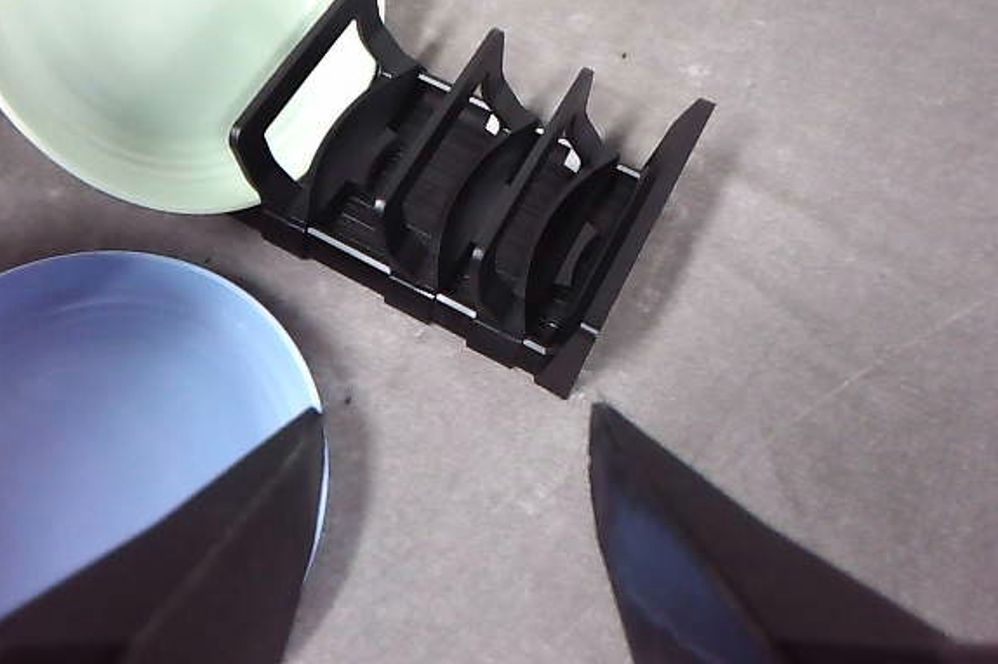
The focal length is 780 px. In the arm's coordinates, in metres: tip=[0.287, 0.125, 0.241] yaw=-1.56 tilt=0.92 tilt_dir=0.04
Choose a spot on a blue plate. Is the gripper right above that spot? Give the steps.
Blue plate: at (96, 423)
Spot straight below the gripper: (471, 606)
Offset right in the picture ≈ -0.156 m
Offset up in the picture ≈ 0.067 m
Picture right, in the arm's axes = (cos(yaw), sin(yaw)) = (cos(-1.56), sin(-1.56)) = (0.011, -1.000)
Picture up, in the arm's axes = (-sin(yaw), cos(yaw)) = (1.000, 0.011)
Move = offset right × picture right + offset up × picture up = -0.156 × (0.011, -1.000) + 0.067 × (1.000, 0.011) = (0.065, 0.157) m
Target = tip + move = (0.287, 0.125) + (0.065, 0.157) = (0.352, 0.282) m
Length of the move = √(0.065² + 0.157²) = 0.170 m
Lined up (within 0.02 m)? 0.170 ≥ 0.02, so no
